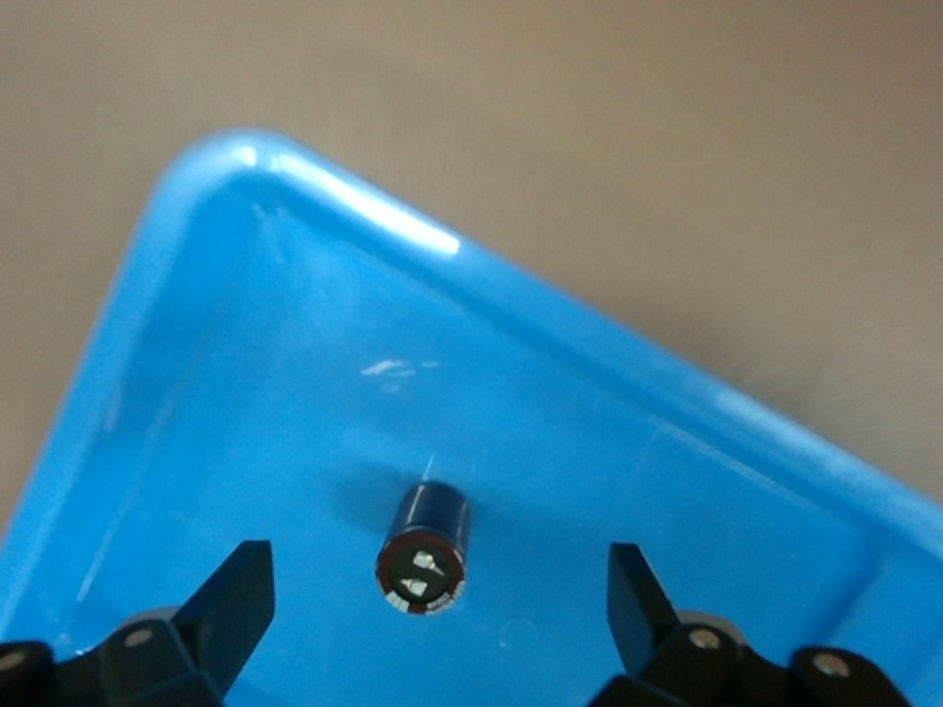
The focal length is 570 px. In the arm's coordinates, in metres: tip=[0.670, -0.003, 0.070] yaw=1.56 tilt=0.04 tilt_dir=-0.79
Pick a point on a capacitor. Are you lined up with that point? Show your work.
Capacitor: pixel (420, 560)
Going straight down, the gripper lands at: (448, 530)
Offset right in the image ~ -0.009 m
Offset up in the image ~ -0.007 m
Image right, in the arm's axes = (cos(yaw), sin(yaw)) = (cos(1.56), sin(1.56)) = (0.011, 1.000)
Image up, in the arm's axes = (-sin(yaw), cos(yaw)) = (-1.000, 0.011)
Move = offset right * image right + offset up * image up = -0.009 * (0.011, 1.000) + (-0.007) * (-1.000, 0.011) = (0.007, -0.009) m
Goal = tip + move = (0.670, -0.003) + (0.007, -0.009) = (0.677, -0.012) m
Distance to move = sqrt(0.007**2 + (-0.009)**2) = 0.011 m
Lined up (within 0.02 m)? 0.011 < 0.02, so yes
